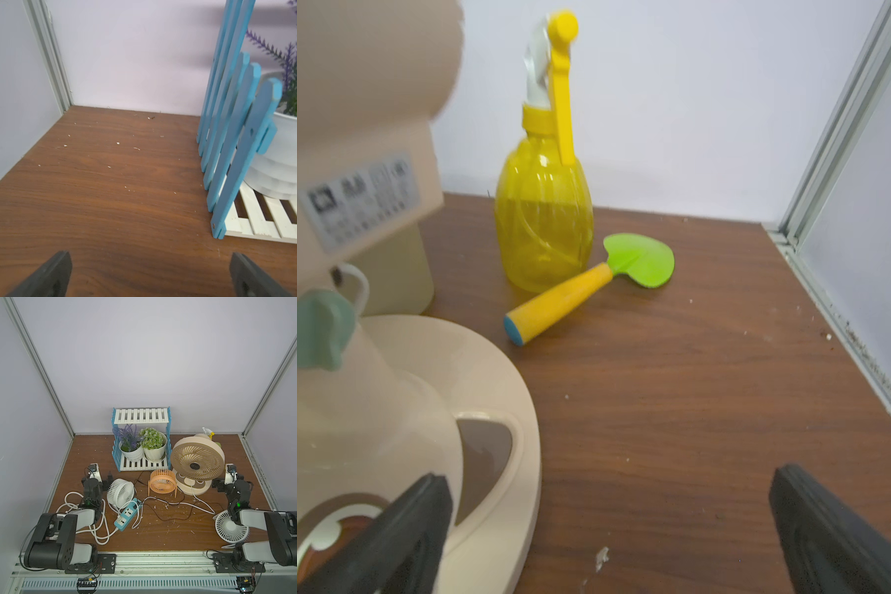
**Question:** How far away is the yellow spray bottle near (543,227) from the hand's fingertips?
**Answer:** Estimated at 21.2 centimeters.

